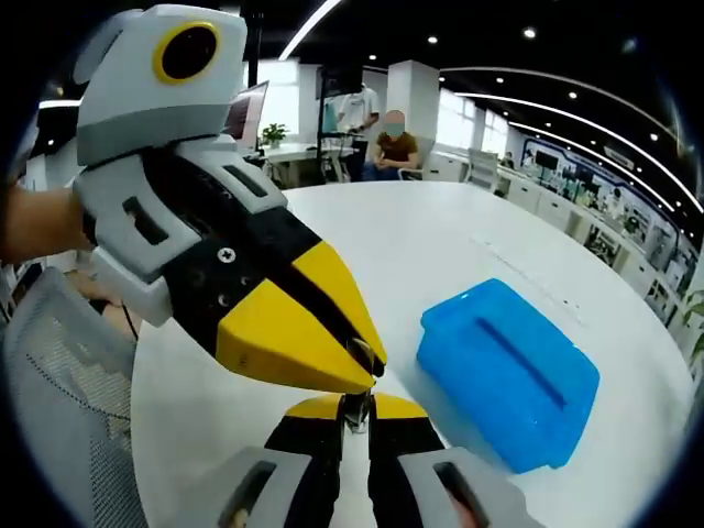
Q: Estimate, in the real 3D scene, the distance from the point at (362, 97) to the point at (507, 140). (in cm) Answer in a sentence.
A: Between the point at (362, 97) and the point at (507, 140), the distance is 501 centimetres.
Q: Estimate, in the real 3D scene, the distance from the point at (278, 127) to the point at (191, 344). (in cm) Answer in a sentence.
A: Between the point at (278, 127) and the point at (191, 344), the distance is 344 centimetres.
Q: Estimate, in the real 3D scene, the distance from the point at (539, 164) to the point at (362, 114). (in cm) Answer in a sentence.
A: Between the point at (539, 164) and the point at (362, 114), the distance is 389 centimetres.
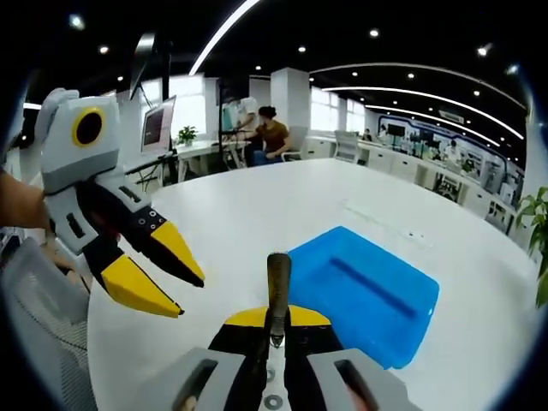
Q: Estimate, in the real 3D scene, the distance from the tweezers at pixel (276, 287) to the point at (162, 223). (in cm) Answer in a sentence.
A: Between the tweezers at pixel (276, 287) and the point at (162, 223), the distance is 9 centimetres.
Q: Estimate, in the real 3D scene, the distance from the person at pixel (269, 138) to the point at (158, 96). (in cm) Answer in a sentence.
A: Between the person at pixel (269, 138) and the point at (158, 96), the distance is 342 centimetres.
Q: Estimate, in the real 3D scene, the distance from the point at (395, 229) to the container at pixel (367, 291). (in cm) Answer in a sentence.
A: Between the point at (395, 229) and the container at pixel (367, 291), the distance is 21 centimetres.
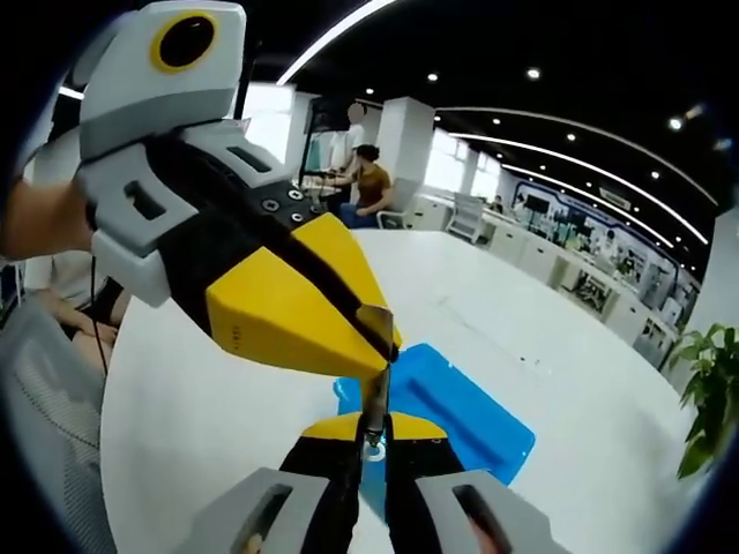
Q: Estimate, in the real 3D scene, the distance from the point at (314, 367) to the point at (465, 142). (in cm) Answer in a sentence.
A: Between the point at (314, 367) and the point at (465, 142), the distance is 629 centimetres.
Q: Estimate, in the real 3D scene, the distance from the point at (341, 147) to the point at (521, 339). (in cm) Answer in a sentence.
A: Between the point at (341, 147) and the point at (521, 339), the distance is 233 centimetres.
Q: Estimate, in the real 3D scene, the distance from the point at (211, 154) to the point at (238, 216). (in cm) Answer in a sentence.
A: Between the point at (211, 154) and the point at (238, 216), the distance is 3 centimetres.
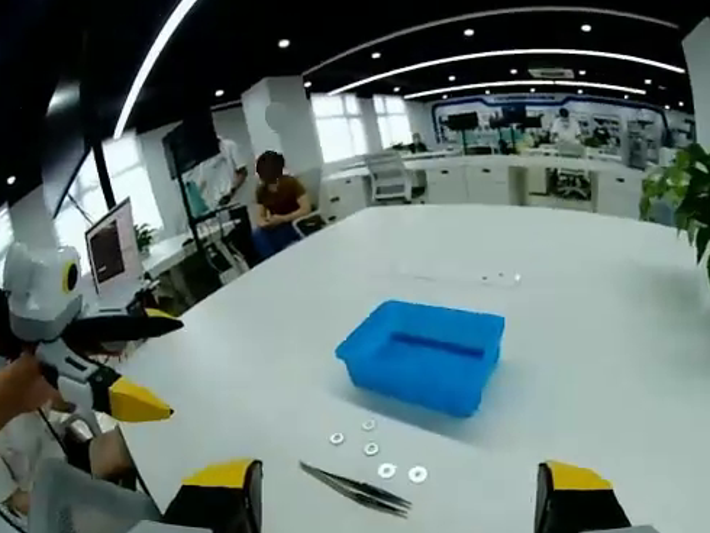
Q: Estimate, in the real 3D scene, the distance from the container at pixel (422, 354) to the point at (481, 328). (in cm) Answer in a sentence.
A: Between the container at pixel (422, 354) and the point at (481, 328), the distance is 8 centimetres.
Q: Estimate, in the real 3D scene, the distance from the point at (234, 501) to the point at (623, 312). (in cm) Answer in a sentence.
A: Between the point at (234, 501) and the point at (623, 312), the distance is 52 centimetres.
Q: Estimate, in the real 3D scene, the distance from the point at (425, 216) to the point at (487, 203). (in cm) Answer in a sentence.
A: Between the point at (425, 216) and the point at (487, 203), the distance is 179 centimetres.
